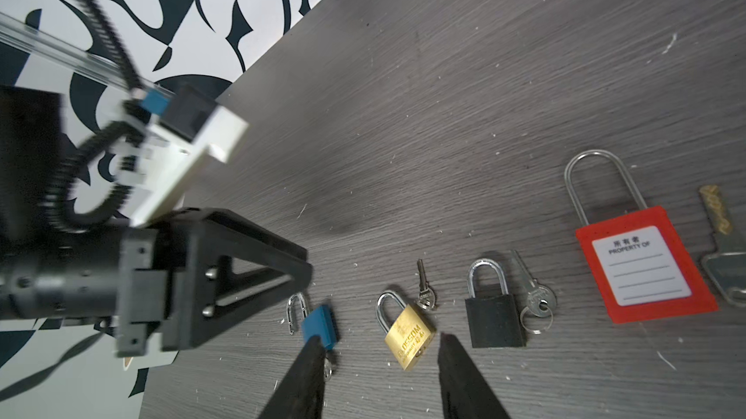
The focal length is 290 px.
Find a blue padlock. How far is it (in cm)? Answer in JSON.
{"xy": [318, 325], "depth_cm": 27.2}
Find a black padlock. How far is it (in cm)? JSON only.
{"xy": [496, 330], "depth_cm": 17.9}
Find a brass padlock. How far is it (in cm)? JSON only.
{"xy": [408, 337], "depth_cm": 21.6}
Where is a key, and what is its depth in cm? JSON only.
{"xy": [426, 301], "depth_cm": 22.5}
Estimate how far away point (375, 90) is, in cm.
33.3
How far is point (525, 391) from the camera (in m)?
0.172
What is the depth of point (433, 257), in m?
0.232
